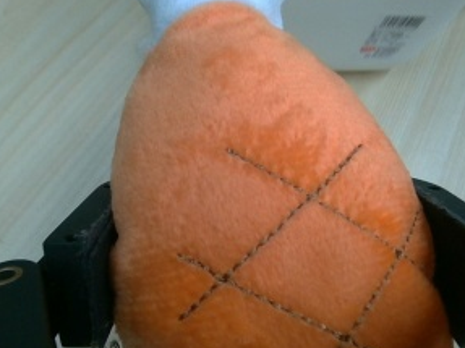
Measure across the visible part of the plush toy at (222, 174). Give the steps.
Actual size: about 6.5 cm
Endpoints: (112, 174), (409, 174)
Apparent size = 409 - 112 = 297 px
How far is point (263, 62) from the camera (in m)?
0.073
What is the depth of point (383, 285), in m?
0.067
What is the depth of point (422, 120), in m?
0.247
